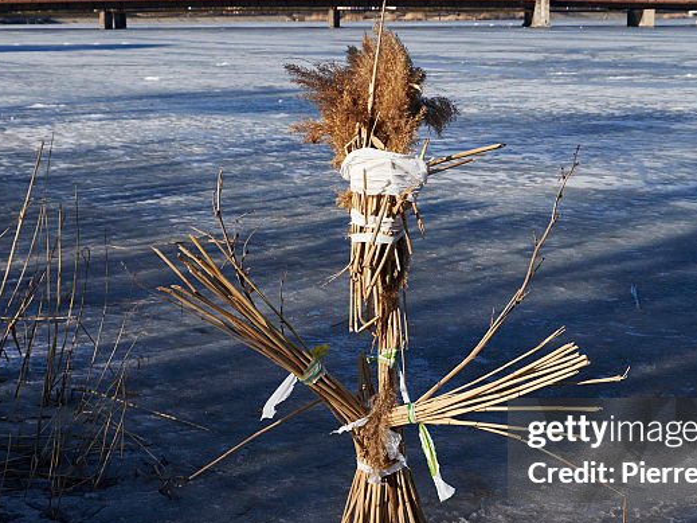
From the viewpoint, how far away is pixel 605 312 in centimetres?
550

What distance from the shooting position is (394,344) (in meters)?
2.26

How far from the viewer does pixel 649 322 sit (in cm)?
535

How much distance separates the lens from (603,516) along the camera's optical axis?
3360 mm

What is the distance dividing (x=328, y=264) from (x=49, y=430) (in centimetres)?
272

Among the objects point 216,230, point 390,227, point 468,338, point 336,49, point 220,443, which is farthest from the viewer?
point 336,49

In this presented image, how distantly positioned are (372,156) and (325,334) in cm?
307

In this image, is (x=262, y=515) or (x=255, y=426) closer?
(x=262, y=515)

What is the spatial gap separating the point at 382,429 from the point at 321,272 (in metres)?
4.04

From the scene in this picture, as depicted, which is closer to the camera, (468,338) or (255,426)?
(255,426)

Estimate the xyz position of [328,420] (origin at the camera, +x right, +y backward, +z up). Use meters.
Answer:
(-0.07, -4.28, -0.58)

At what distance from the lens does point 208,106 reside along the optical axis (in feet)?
53.1

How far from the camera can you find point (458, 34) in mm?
57205

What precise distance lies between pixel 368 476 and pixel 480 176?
7.70 meters

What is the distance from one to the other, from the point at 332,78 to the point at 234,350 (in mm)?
2935

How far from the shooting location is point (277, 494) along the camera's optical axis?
3509 millimetres

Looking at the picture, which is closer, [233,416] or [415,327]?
[233,416]

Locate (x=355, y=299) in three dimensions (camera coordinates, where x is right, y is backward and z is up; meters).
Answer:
(0.01, -2.29, -0.07)

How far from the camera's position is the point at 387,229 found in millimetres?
2164

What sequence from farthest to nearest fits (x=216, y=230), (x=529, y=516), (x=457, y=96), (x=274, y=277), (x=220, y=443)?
(x=457, y=96) > (x=216, y=230) > (x=274, y=277) > (x=220, y=443) > (x=529, y=516)

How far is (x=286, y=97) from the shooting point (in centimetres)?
1769

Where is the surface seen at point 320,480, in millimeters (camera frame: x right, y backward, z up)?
(-87, -3614, -678)

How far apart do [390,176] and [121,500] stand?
70.6 inches
